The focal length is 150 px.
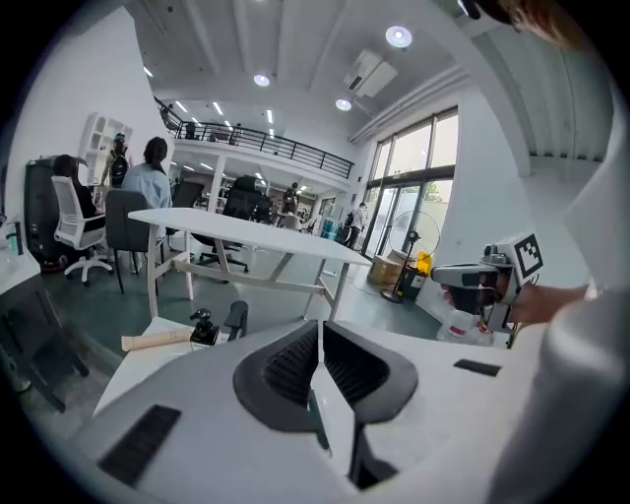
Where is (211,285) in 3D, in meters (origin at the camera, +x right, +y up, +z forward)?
(-1.042, -0.355, 1.242)

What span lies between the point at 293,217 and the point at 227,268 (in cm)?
233.9

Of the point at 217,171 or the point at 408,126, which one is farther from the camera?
the point at 217,171

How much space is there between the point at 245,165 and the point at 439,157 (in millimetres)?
6280

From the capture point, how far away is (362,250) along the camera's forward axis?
15.405 ft

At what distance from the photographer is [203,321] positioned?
29.0 cm

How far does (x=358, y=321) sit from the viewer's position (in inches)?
59.55

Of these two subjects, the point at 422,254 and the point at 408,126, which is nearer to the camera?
the point at 422,254

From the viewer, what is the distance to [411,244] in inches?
87.25

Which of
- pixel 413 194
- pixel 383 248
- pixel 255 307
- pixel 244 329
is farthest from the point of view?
pixel 383 248

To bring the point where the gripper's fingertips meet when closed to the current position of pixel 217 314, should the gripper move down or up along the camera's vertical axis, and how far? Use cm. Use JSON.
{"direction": "down", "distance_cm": 44.4}

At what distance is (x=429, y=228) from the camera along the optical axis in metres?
2.636

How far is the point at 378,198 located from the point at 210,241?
15.161 ft

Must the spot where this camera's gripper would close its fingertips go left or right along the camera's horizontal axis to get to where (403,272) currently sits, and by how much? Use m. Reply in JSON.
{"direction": "right", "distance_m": 1.492}

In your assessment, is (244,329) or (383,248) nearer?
(244,329)

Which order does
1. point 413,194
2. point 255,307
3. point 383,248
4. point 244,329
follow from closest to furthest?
point 244,329 → point 255,307 → point 413,194 → point 383,248

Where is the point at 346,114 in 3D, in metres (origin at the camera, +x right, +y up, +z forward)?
(1.091, 5.124, 4.416)

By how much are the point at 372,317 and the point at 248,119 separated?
23.726 feet

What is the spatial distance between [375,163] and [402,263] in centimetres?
407.7

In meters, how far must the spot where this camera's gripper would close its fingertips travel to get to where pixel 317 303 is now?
1.569

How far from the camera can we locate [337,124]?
4758 millimetres

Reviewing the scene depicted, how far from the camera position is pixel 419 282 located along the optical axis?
7.433 ft

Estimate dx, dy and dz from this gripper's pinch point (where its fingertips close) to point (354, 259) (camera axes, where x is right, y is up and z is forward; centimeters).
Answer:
(16.9, 0.6, 59.3)

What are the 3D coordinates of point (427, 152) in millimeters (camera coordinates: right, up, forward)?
(2717, 2427, 2787)

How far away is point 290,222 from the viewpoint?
298.6 cm

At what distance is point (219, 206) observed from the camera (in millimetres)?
5047

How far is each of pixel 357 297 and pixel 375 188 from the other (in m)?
4.148
